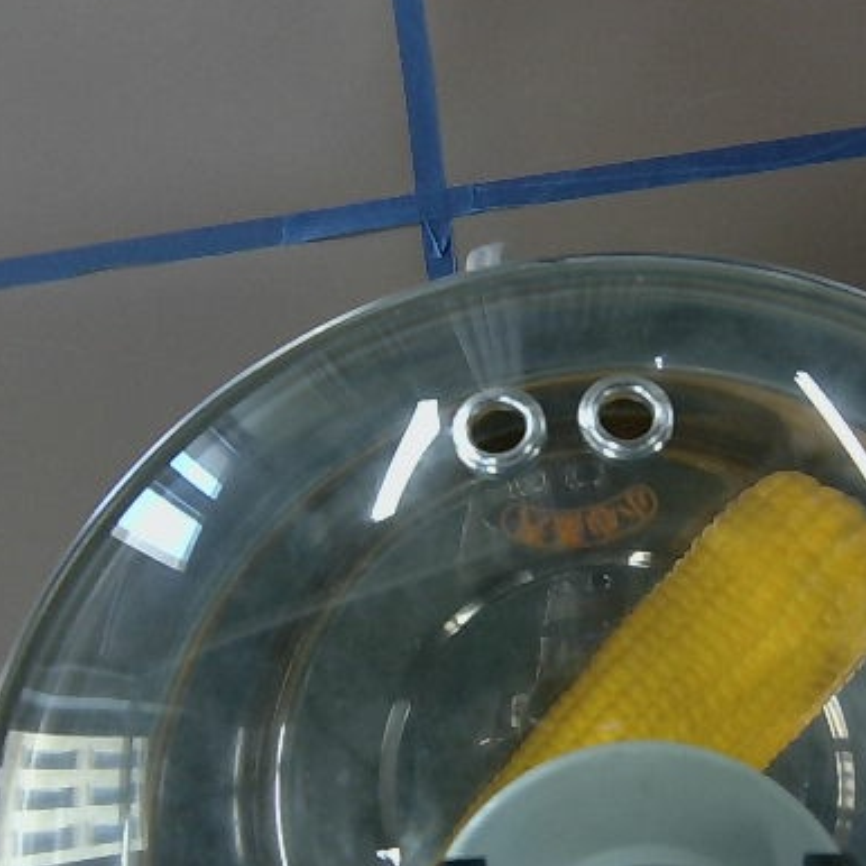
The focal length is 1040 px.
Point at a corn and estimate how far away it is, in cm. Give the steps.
Location: (788, 591)
Opposite edges: (625, 619), (777, 755)
Apparent size = sqrt((777 - 625)**2 + (755 - 619)**2) = 204 px
True size ~ 4.9 cm
Depth = focal length * true size / apparent size = 1040 * 4.9 / 204 = 25.0 cm
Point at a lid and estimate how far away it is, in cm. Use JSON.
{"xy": [308, 624], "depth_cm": 25.9}
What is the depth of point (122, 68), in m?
0.348
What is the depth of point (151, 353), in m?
0.342
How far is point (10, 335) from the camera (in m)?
0.343
